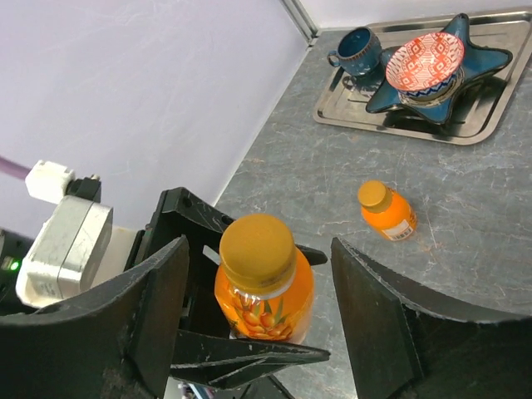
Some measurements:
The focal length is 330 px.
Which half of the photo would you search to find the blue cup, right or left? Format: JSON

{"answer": "right"}

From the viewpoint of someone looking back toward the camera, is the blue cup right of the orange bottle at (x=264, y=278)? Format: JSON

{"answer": "no"}

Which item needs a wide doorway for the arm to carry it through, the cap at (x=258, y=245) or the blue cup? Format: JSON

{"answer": "the blue cup"}

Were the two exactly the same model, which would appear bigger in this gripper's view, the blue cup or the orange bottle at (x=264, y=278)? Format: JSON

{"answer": "the orange bottle"}

